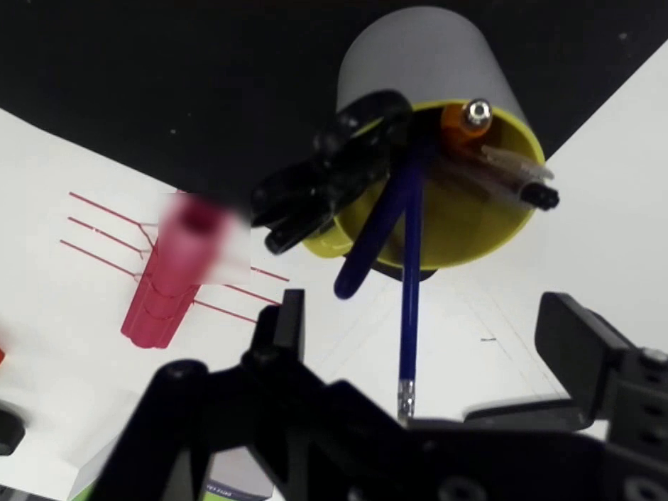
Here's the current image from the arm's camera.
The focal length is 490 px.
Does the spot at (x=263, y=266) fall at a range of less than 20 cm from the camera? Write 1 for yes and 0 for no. 0
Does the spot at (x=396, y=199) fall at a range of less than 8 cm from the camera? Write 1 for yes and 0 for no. 0
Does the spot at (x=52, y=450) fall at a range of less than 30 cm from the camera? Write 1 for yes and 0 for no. 0
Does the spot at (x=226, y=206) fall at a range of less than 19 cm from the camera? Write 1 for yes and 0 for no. 0
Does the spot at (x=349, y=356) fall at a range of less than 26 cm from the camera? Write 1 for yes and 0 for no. 0
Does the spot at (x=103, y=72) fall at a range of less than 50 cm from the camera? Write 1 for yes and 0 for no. 1
